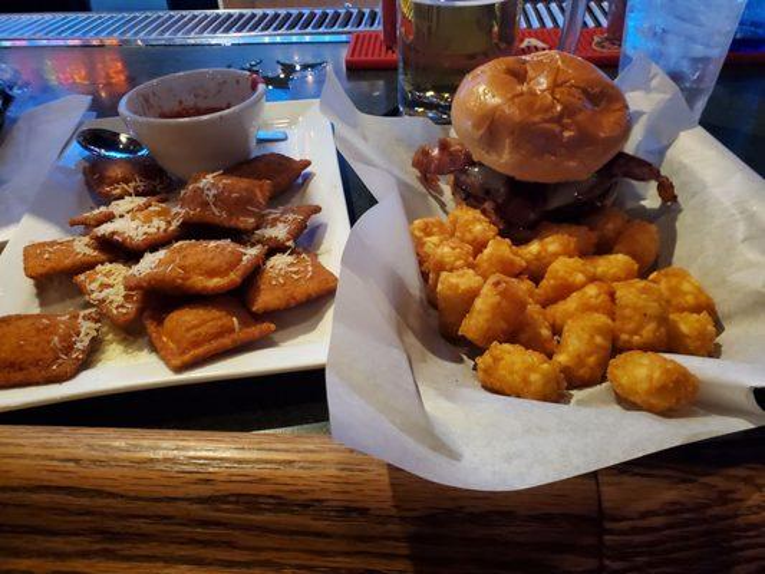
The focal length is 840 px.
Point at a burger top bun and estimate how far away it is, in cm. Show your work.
Pixel: (541, 116)
Edge pixels: (452, 108), (629, 125)
Apparent size = √((629 − 452)² + (125 − 108)²) = 178 px
Real size ≈ 10.2 cm
Distance from the camera = focal length × real size / apparent size = 840 × 10.2 / 178 = 48.1 cm
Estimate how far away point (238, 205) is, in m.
0.495
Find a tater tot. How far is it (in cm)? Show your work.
Pixel: (652, 380)
Edge pixels: (609, 369), (696, 393)
Apparent size = √((696 − 609)² + (393 − 369)²) = 90 px
Real size ≈ 4.1 cm
Distance from the camera = focal length × real size / apparent size = 840 × 4.1 / 90 = 38.3 cm
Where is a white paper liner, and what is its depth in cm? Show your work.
Pixel: (434, 373)
Edge pixels: (330, 369), (761, 253)
Apparent size = √((761 − 330)² + (369 − 253)²) = 446 px
Real size ≈ 21.8 cm
Distance from the camera = focal length × real size / apparent size = 840 × 21.8 / 446 = 41.1 cm
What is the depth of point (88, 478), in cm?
36.2
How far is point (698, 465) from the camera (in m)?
0.358
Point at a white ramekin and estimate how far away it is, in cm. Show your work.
Pixel: (197, 131)
Edge pixels: (125, 122), (261, 114)
Apparent size = √((261 − 125)² + (122 − 114)²) = 136 px
Real size ≈ 9.4 cm
Distance from the camera = focal length × real size / apparent size = 840 × 9.4 / 136 = 58.1 cm
